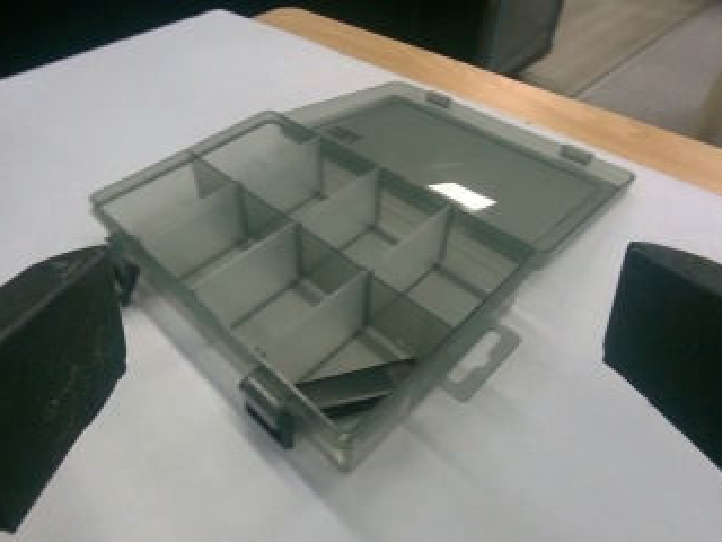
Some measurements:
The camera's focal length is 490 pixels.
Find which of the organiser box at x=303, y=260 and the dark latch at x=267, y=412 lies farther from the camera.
The organiser box.
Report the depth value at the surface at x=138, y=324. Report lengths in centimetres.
About 24.7 centimetres.
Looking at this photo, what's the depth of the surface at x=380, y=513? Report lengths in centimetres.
About 18.7 centimetres.
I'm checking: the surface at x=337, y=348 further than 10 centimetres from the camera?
Yes.
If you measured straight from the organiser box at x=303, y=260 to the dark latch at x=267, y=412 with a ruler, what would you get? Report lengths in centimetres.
About 9.4 centimetres.
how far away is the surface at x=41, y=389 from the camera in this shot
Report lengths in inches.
About 2.5 inches.
